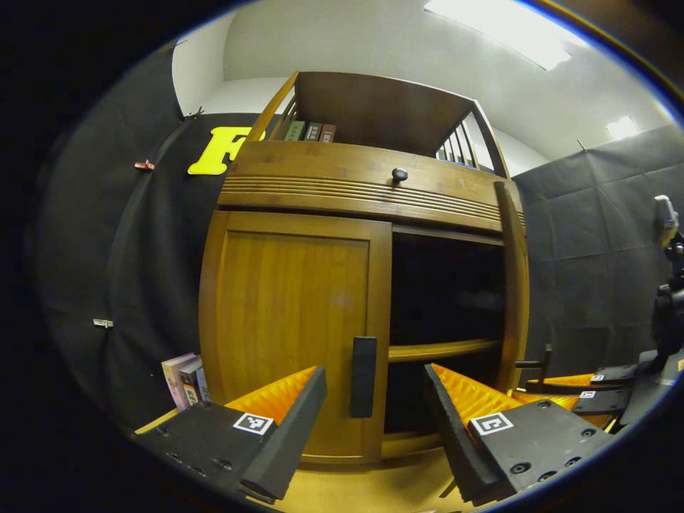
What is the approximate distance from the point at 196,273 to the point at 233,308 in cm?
55.0

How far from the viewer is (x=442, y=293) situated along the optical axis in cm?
63.9

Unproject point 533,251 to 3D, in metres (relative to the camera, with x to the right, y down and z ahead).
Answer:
(1.026, -0.038, 0.915)

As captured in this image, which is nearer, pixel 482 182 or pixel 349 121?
pixel 482 182

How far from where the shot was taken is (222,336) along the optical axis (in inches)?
10.78

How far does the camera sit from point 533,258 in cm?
91.1

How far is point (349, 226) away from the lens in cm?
32.2

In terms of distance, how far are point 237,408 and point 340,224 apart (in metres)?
0.282

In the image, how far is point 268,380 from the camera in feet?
0.887

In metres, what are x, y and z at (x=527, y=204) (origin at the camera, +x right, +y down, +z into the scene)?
(1.070, -0.362, 0.975)

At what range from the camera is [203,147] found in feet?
2.471

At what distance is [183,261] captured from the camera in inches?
26.84

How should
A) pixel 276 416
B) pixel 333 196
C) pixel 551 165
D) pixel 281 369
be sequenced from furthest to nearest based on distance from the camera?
pixel 551 165
pixel 333 196
pixel 281 369
pixel 276 416

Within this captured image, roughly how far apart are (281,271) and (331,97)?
26.86 inches

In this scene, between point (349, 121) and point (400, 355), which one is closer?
point (400, 355)

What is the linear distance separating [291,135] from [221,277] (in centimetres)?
54.4

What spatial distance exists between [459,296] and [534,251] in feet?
2.627

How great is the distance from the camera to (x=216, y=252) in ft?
0.964

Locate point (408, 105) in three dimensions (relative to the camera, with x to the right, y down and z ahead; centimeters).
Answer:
(19.9, -58.1, 58.2)

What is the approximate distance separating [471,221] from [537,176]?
3.896 feet

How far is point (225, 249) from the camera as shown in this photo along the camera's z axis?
0.986 ft

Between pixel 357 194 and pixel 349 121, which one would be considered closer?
pixel 357 194

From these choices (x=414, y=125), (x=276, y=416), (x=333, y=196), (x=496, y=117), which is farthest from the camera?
(x=496, y=117)
